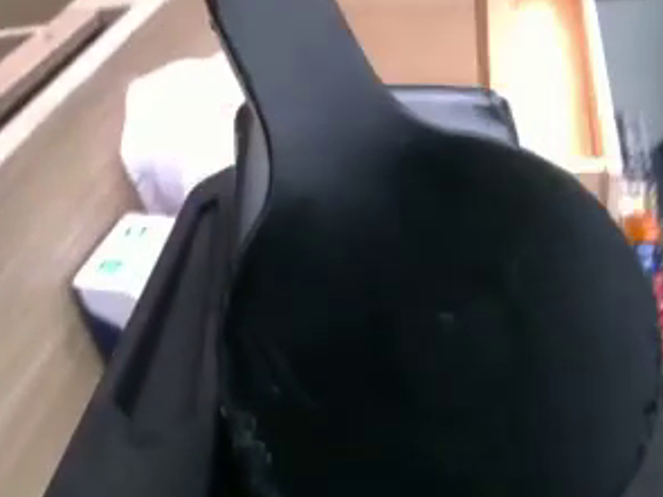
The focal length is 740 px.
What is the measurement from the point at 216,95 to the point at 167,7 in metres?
0.171

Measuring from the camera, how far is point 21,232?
484mm

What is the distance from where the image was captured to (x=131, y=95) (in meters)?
0.595

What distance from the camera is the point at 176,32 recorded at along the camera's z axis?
0.692 metres

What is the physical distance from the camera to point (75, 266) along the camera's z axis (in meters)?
0.547

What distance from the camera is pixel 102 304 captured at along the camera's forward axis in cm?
53.0

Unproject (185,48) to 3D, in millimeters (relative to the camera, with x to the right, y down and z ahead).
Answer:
(-144, -197, 710)

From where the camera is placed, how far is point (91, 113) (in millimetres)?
559

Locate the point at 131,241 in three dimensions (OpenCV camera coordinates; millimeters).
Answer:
(-156, -5, 565)

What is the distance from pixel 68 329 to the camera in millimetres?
541

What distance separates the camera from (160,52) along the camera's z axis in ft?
2.176

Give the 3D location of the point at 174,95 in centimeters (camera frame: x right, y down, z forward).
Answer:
(-12.1, -11.8, 55.8)

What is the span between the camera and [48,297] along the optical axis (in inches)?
20.25

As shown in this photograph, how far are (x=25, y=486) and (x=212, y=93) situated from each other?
0.313 meters
